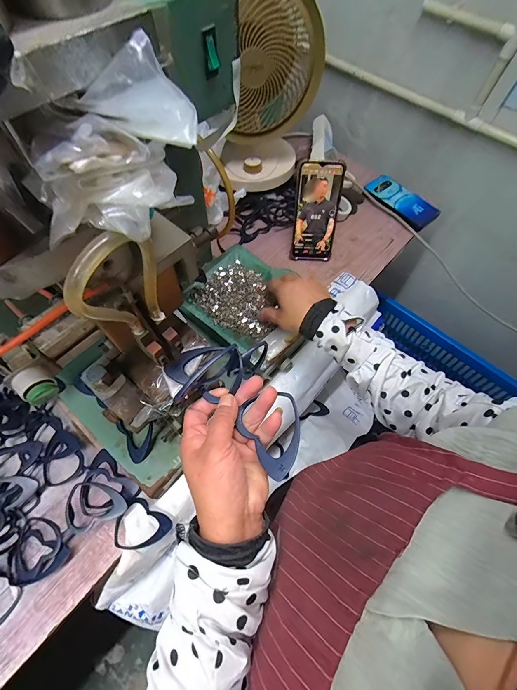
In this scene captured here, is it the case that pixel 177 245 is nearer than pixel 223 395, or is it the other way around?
pixel 177 245

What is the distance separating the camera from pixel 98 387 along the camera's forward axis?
296 mm

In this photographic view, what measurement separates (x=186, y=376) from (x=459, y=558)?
248 mm

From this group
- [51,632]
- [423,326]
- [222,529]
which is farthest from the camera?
[423,326]

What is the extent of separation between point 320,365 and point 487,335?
0.952 meters

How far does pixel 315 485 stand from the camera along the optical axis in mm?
336

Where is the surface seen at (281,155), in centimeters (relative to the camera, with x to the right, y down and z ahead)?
(5.2, -42.3, 70.3)

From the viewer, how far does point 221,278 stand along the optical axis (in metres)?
0.492

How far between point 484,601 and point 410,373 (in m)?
0.239

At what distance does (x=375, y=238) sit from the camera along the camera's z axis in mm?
665

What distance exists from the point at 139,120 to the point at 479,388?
1.092 metres

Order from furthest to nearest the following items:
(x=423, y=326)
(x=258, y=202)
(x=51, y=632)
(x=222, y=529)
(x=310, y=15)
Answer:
1. (x=423, y=326)
2. (x=258, y=202)
3. (x=310, y=15)
4. (x=51, y=632)
5. (x=222, y=529)

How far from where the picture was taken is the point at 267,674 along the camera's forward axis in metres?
0.209

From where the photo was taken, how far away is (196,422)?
0.284 m

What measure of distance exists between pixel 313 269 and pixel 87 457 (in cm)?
49.0

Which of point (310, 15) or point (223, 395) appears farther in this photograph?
point (310, 15)

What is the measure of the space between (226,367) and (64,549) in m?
0.307

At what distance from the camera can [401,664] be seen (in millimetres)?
175

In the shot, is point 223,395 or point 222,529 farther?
point 223,395

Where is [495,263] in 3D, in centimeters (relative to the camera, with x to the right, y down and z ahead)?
(69.8, -23.9, 92.5)

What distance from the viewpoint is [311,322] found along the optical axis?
0.389 meters

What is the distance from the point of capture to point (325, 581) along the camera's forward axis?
222mm

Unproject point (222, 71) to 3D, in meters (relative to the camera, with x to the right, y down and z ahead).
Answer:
(-0.031, -0.229, 0.263)
